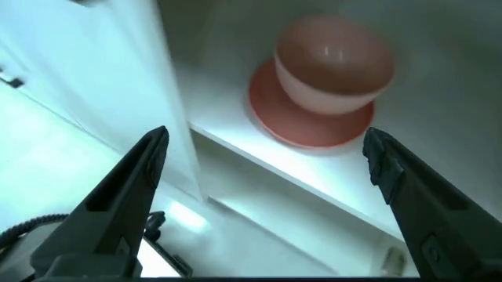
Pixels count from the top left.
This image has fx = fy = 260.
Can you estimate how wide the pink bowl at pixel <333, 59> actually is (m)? About 0.122 m, judging by the image.
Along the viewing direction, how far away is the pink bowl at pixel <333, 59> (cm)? The depth is 31.8 cm.
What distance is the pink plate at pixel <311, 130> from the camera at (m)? 0.286 m, roughly.
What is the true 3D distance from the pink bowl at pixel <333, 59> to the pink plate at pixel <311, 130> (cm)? The distance is about 10.3 cm.
